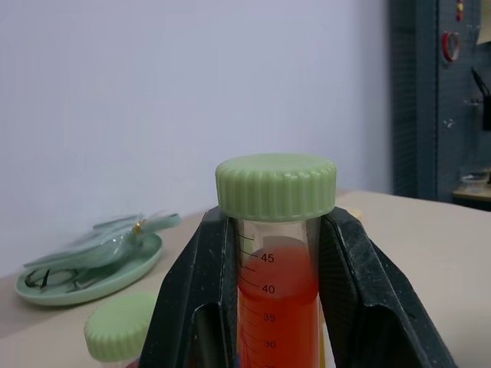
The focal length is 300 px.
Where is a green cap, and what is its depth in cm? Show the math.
Position in the image: (268, 187)
Edges: (217, 187), (335, 187)
Apparent span = 335 - 217 = 118 px
Actual span ≈ 3.0 cm
Depth = focal length · actual span / apparent span = 300 · 3.0 / 118 = 7.6 cm
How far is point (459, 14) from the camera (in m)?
1.04
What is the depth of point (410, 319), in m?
0.06
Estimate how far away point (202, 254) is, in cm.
6.8
